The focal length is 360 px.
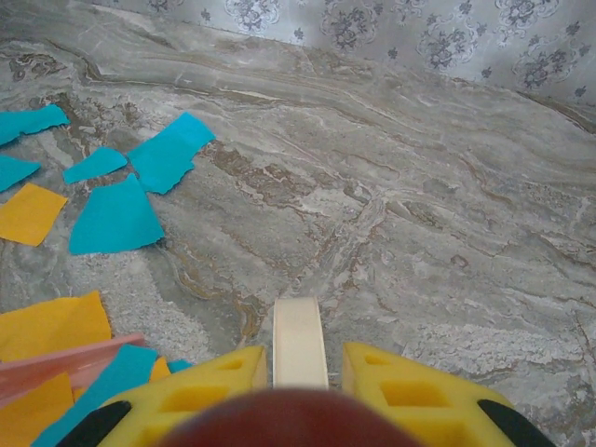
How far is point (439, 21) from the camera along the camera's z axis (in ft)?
1.316

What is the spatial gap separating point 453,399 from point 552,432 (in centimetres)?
24.9

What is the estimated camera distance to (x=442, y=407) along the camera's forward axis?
6.2 centimetres

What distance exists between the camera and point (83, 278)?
26.1cm

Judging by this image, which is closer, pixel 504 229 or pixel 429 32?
pixel 504 229

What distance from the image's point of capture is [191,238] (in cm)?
28.8

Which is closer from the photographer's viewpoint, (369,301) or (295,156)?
(369,301)

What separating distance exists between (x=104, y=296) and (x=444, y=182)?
308mm

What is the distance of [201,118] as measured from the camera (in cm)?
36.2

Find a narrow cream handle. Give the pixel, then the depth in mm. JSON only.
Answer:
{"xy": [299, 340], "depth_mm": 96}

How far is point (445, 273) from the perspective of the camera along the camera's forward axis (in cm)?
29.6

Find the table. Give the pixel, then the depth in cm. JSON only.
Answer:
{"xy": [419, 233], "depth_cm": 31.5}

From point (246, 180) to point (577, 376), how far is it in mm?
297

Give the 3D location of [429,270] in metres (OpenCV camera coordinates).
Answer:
(0.106, 0.038, 0.295)

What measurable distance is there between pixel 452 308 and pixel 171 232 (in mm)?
227

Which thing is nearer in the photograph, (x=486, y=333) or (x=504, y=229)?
(x=486, y=333)

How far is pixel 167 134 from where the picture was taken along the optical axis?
13.56 inches

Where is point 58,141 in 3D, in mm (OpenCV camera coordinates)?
(-219, -75, 327)

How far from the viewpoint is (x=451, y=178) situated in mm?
355
